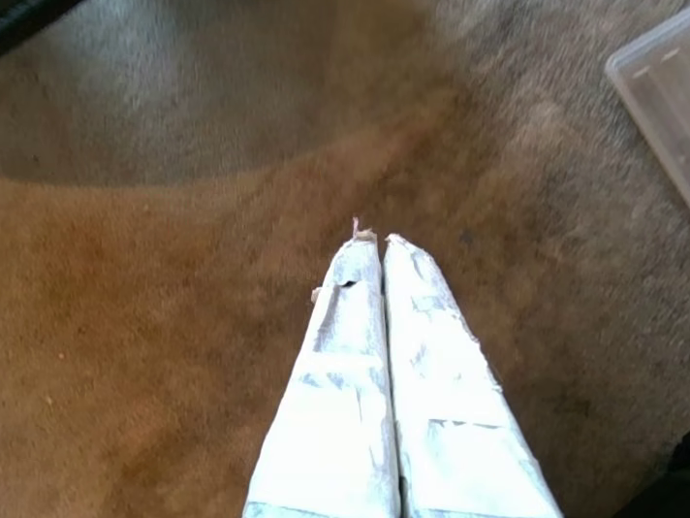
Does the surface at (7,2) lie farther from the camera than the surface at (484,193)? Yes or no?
No.
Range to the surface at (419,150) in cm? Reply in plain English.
The surface at (419,150) sits about 59.6 cm away.
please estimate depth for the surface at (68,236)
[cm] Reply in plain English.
Depth: 58.1 cm.
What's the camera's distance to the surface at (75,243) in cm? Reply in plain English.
It's 58.1 cm away.
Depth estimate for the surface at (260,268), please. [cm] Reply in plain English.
58.4 cm from the camera.
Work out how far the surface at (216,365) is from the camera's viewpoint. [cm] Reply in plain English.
The surface at (216,365) sits about 57.5 cm away.
